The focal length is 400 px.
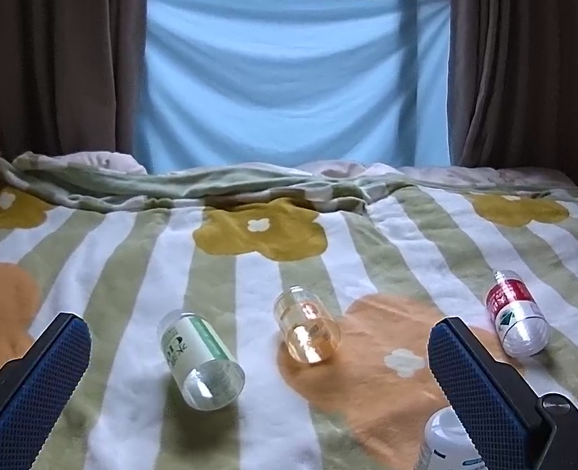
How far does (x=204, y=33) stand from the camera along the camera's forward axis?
104.6 centimetres

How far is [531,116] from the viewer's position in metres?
1.249

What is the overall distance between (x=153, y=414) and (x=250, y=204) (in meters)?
0.514

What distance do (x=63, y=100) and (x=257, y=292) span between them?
763mm

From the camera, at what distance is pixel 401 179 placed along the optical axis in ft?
2.800

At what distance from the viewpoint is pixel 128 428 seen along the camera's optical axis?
0.314m

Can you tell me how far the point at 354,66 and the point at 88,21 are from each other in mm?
786

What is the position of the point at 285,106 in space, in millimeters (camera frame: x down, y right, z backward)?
(-382, -8, -1166)

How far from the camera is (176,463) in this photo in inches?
11.26

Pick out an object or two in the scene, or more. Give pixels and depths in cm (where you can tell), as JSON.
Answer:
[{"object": "green-labelled clear cup", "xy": [200, 352]}, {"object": "red-labelled clear cup", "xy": [518, 316]}, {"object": "amber clear cup", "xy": [306, 330]}, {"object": "blue cloth", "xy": [295, 77], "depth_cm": 114.3}]

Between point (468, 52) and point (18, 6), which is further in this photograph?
point (468, 52)

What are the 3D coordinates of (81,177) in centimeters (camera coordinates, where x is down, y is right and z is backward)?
(-11.6, -43.3, -76.4)

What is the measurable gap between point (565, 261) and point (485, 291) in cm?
19.5

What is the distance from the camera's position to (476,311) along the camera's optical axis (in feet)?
1.595

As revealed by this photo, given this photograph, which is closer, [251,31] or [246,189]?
[246,189]

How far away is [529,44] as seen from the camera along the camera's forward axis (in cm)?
113.0

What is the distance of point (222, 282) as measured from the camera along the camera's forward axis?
1.833 feet
